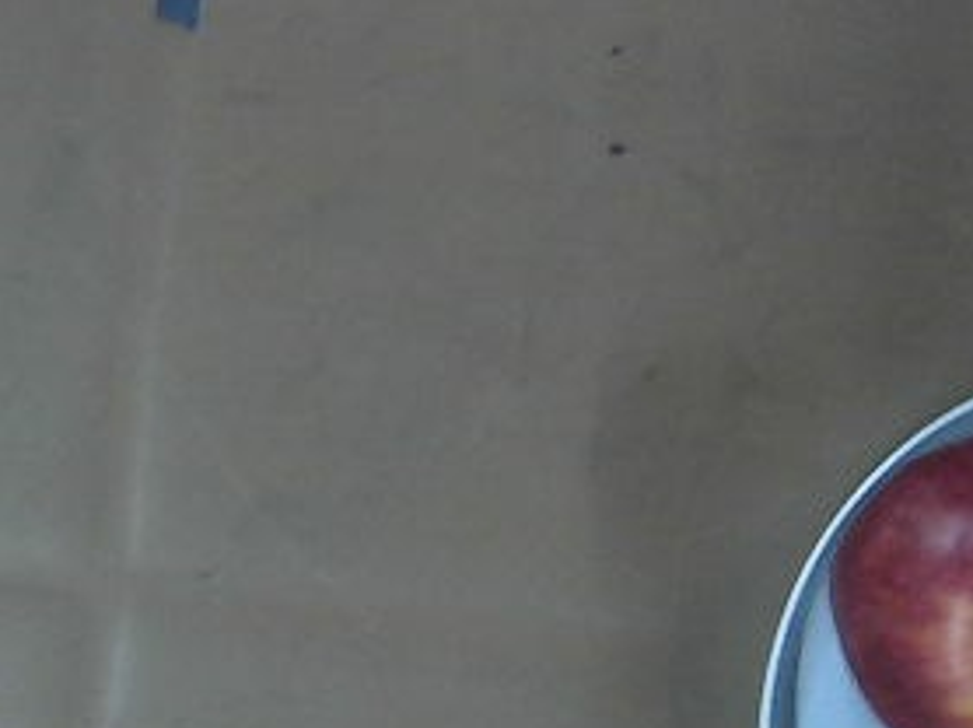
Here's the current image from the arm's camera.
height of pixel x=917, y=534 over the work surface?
approximately 6.0cm
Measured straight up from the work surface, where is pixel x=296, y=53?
approximately 0.0cm
